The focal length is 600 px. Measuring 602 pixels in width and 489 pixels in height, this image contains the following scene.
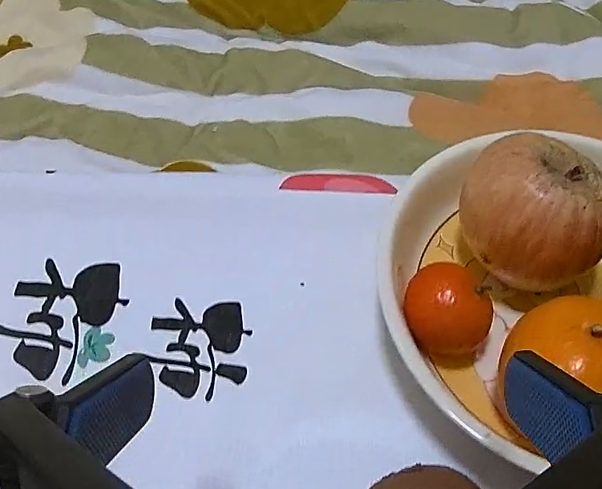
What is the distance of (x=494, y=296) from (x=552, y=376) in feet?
0.52

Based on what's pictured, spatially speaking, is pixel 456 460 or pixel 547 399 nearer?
pixel 547 399

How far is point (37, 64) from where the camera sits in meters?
0.73

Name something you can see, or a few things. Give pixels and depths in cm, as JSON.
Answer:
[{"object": "cream bowl", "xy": [392, 303], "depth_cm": 23.5}, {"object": "large reddish apple", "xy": [536, 211], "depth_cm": 22.9}, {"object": "white cloth", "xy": [194, 247], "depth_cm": 30.2}, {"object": "floral striped quilt", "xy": [194, 46], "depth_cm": 75.5}, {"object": "small tangerine", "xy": [448, 309], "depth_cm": 23.2}]

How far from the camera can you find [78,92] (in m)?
0.70

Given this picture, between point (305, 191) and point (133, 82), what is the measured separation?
0.46m

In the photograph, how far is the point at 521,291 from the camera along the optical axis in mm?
273

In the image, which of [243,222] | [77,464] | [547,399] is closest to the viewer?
[77,464]

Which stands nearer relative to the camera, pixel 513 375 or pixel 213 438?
pixel 513 375

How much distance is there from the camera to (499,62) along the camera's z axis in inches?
27.65

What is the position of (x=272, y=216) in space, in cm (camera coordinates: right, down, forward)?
(-1.5, -1.5, 31.6)

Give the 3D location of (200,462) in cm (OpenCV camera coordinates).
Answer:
(-4.1, 8.8, 22.8)

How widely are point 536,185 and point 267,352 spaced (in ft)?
0.45

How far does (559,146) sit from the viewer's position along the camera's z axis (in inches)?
10.02

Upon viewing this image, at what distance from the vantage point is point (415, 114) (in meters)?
0.65

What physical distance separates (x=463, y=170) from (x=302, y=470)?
0.555 feet

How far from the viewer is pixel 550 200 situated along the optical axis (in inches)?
8.97

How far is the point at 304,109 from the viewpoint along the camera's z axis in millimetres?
664
